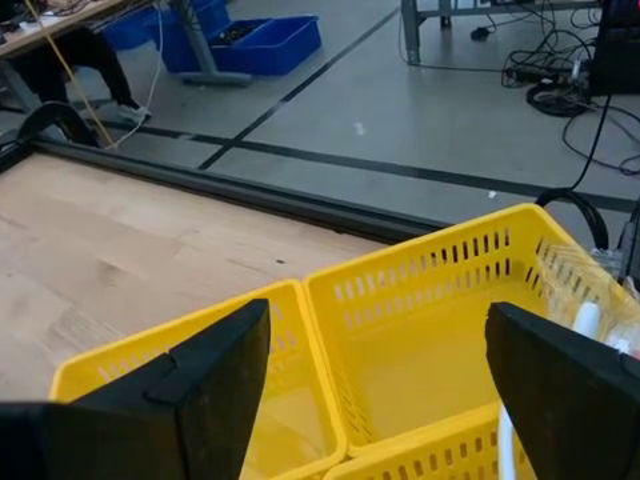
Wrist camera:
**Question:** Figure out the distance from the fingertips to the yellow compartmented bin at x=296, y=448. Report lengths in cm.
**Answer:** 18

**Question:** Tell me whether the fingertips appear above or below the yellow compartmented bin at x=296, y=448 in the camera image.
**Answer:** above

